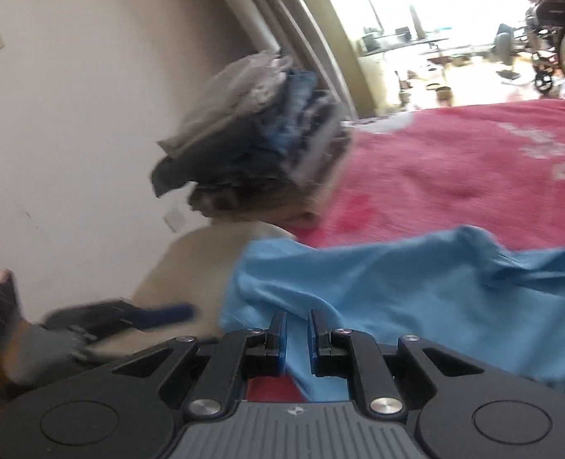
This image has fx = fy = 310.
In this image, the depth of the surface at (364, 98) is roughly 70 inches.
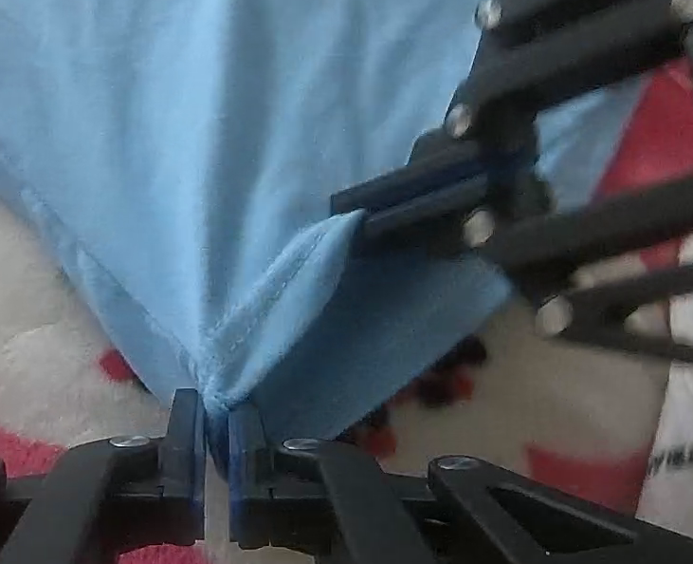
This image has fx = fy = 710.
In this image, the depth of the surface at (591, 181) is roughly 10 inches.
